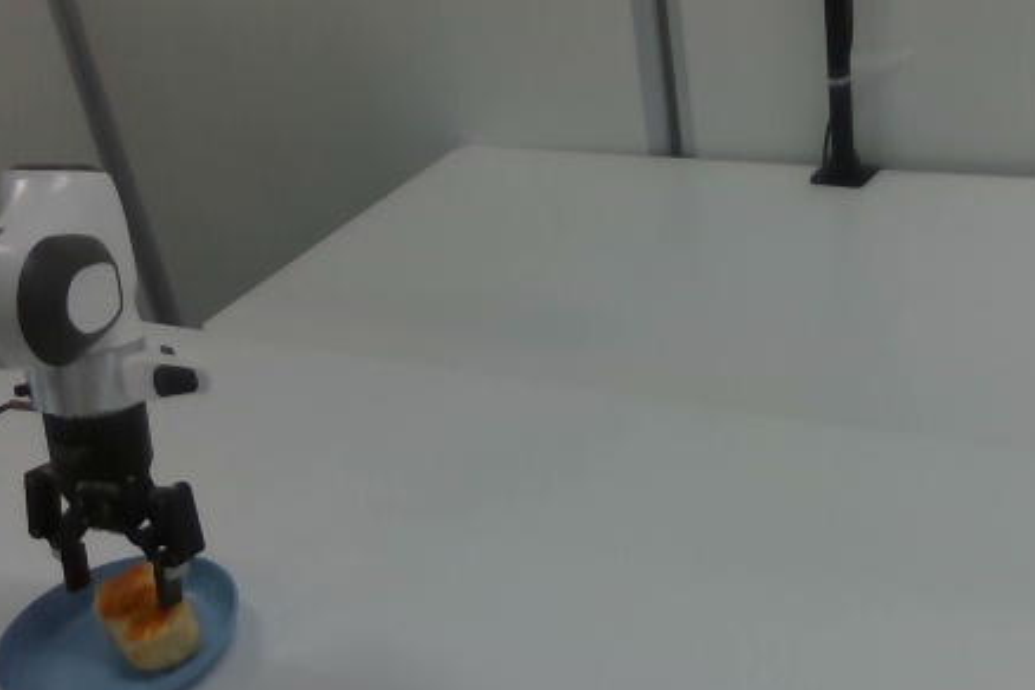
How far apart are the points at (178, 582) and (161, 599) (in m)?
0.018
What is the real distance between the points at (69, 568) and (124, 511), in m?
0.092
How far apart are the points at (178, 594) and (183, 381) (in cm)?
17.4
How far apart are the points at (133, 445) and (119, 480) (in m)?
0.032
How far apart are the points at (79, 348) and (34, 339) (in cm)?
3.9
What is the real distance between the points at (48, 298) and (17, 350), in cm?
4.2
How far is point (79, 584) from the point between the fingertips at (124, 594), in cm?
4.3
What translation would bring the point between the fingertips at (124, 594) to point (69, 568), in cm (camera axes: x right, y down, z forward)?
-4.4, -2.1, -0.1
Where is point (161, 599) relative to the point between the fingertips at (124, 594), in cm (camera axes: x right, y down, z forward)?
4.1, 0.1, -3.0
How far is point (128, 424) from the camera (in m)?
1.097
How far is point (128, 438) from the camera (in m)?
1.099
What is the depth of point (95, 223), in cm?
102.8
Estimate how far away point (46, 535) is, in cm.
116.7
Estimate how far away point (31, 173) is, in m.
1.010
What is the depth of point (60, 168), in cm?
101.7
